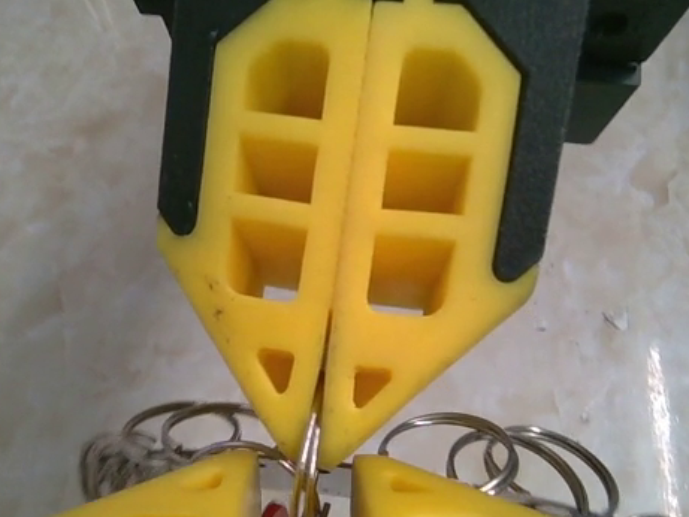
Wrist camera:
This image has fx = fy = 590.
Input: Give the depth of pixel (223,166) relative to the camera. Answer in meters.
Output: 0.077 meters
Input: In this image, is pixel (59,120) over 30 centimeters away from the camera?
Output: yes
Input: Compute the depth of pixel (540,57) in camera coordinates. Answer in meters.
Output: 0.074 meters
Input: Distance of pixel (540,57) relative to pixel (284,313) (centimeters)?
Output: 4.5 centimeters
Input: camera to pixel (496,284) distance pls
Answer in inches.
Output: 3.0 inches
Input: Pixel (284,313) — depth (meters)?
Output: 0.077 meters
